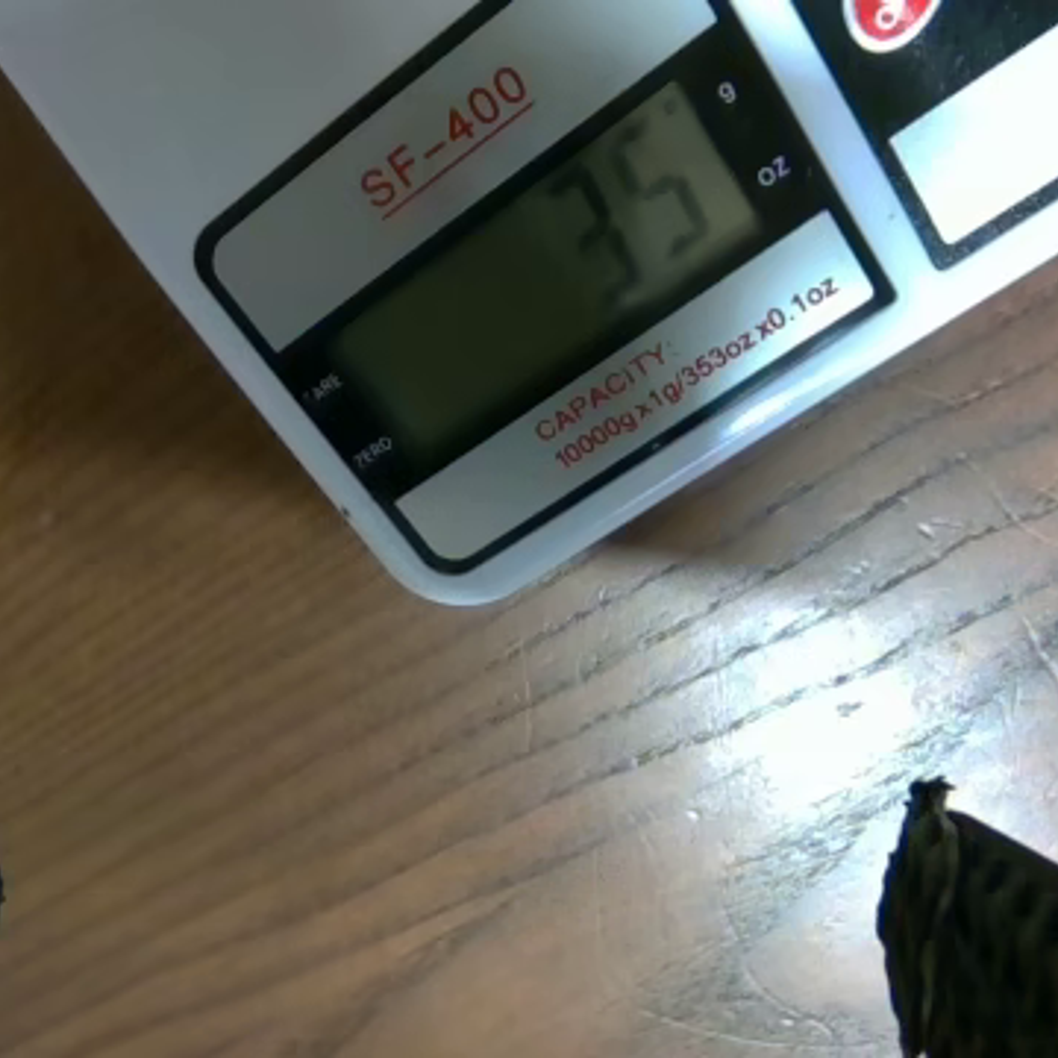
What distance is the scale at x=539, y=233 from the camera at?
114mm
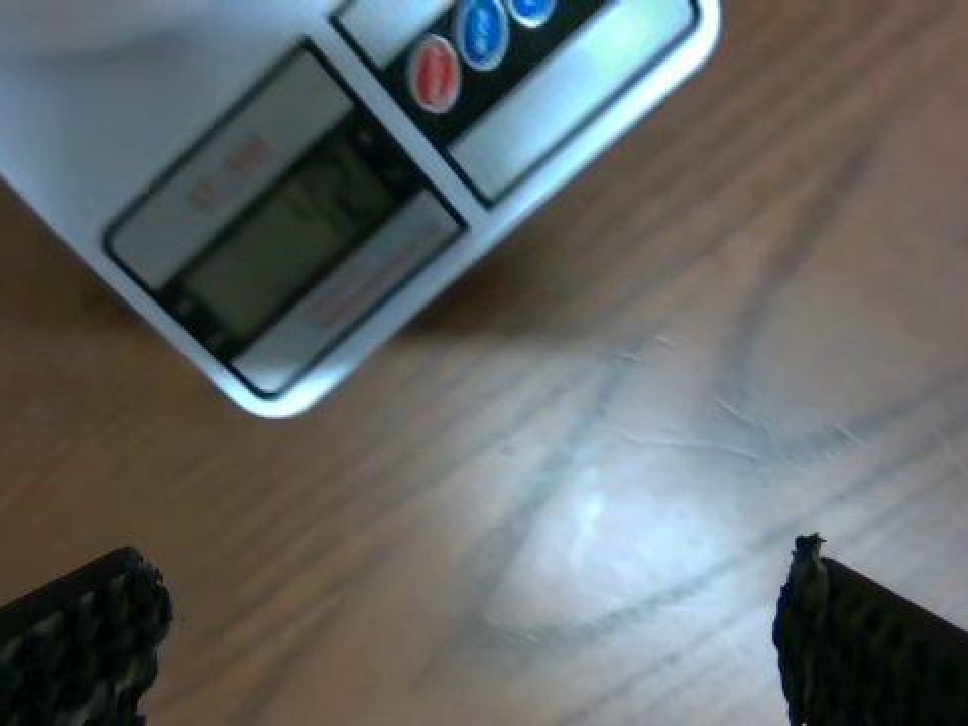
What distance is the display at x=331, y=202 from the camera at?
153mm
